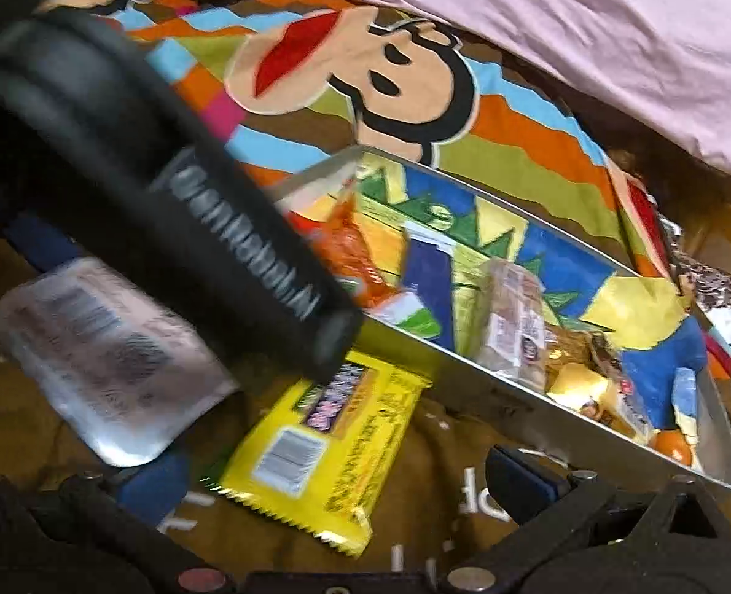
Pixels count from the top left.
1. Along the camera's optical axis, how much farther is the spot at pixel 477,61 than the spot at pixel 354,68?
93 millimeters
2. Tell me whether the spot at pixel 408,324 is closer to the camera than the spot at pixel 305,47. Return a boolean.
True
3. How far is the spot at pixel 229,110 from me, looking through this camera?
396 millimeters
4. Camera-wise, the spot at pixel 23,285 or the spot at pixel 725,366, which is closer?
The spot at pixel 23,285
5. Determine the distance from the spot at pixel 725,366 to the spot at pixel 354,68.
503 millimeters
